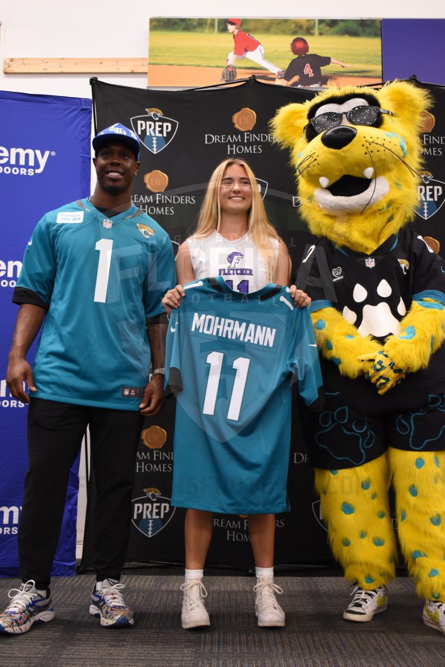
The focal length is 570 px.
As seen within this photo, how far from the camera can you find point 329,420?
196cm

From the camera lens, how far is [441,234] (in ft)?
8.46

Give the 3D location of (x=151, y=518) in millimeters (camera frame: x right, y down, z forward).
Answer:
(-314, 814, 2520)

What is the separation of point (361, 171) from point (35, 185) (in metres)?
1.45

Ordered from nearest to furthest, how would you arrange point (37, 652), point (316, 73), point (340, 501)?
point (37, 652)
point (340, 501)
point (316, 73)

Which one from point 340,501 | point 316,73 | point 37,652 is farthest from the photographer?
point 316,73

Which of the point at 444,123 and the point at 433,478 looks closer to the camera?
the point at 433,478

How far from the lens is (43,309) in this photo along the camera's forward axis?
1.97 meters

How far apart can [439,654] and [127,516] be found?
39.6 inches

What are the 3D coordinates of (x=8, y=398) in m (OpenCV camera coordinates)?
(-0.93, 0.28, 2.49)

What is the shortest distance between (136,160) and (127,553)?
1642mm

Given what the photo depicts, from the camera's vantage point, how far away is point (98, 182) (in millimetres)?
2041

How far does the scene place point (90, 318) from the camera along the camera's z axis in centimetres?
188

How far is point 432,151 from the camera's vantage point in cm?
260

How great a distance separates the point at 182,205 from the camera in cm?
263

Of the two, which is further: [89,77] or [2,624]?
[89,77]

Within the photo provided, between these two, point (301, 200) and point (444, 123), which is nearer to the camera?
point (301, 200)

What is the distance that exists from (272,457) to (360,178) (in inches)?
40.5

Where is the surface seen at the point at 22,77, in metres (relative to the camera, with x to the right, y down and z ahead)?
(-1.16, -1.49, 3.33)

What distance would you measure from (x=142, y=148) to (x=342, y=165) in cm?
103

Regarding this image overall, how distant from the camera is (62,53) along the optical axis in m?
3.32

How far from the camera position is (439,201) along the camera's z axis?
8.50 ft

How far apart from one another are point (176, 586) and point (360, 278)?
141 cm
